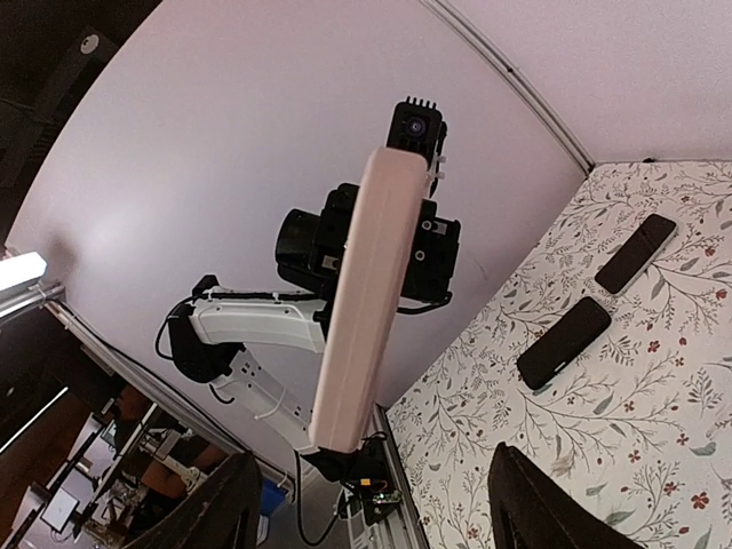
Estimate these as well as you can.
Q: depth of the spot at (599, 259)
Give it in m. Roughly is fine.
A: Its depth is about 0.55 m.
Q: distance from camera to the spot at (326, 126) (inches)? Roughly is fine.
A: Roughly 28 in.
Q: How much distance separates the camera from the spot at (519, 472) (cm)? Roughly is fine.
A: The spot at (519, 472) sits about 7 cm away.
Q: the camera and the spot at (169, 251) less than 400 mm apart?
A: no
